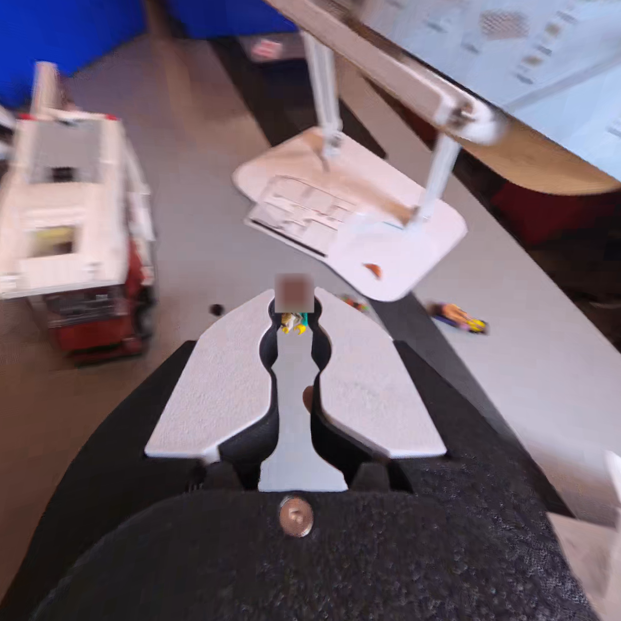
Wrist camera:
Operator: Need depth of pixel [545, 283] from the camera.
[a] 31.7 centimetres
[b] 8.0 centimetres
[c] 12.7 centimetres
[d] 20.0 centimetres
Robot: [a] 31.7 centimetres
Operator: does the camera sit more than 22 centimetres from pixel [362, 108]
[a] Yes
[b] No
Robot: [a] Yes
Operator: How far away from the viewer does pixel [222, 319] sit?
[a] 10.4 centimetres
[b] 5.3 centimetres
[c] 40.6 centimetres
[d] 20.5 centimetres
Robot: [a] 10.4 centimetres
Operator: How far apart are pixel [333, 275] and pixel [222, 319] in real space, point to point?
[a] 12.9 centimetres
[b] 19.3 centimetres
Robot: [b] 19.3 centimetres
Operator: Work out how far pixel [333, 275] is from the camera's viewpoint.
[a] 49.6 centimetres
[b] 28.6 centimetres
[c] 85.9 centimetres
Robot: [b] 28.6 centimetres
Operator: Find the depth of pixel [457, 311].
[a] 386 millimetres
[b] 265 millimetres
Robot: [b] 265 millimetres
